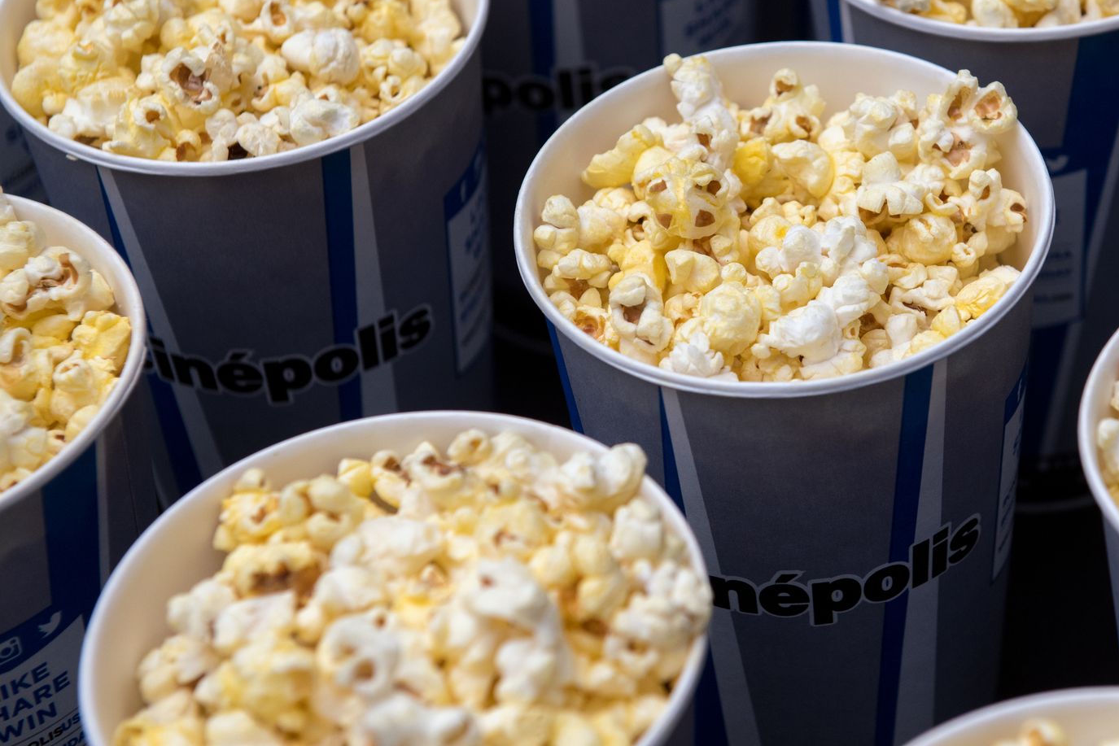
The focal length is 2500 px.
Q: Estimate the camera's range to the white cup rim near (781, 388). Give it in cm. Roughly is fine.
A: 80 cm
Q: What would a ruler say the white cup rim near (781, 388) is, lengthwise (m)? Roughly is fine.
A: 0.18 m
